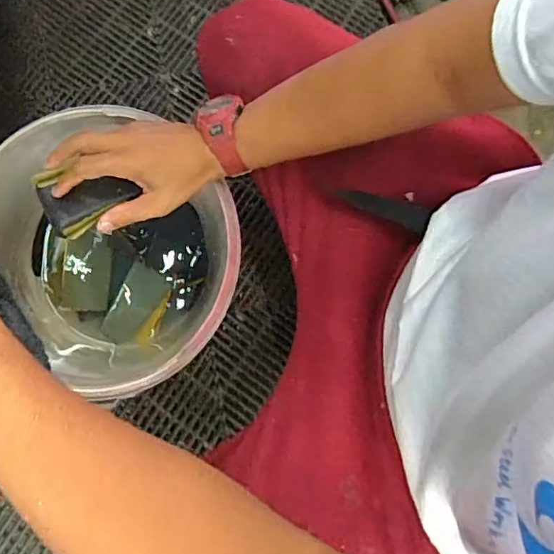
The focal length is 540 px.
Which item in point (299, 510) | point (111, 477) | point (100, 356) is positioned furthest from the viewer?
point (100, 356)

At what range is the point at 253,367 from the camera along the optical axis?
875mm

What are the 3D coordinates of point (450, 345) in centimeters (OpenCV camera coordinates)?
(11.5, 3.9, 42.9)

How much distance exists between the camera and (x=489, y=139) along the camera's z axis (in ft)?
1.75

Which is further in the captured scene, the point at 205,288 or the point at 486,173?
the point at 205,288

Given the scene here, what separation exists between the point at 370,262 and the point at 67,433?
31.8 cm

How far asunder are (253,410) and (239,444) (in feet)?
1.11

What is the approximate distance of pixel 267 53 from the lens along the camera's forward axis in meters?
0.52

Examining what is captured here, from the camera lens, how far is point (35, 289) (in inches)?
29.65

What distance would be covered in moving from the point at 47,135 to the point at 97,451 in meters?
0.38

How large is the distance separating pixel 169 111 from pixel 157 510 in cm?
69.7

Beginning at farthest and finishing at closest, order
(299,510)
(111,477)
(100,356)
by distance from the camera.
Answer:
(100,356), (299,510), (111,477)

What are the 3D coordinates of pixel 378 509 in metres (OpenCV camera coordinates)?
(0.072, 0.173, 0.513)

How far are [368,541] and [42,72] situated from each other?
773mm

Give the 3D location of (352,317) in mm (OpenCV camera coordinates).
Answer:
(63, 29, 536)

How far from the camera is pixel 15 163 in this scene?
0.56m

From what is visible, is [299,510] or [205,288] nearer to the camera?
[299,510]

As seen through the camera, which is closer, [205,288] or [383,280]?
[383,280]

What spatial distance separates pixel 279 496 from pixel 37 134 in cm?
41.3

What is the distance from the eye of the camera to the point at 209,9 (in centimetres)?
87.7

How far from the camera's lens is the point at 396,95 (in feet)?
1.36

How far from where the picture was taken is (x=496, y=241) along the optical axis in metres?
0.39

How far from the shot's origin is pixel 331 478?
1.671 feet
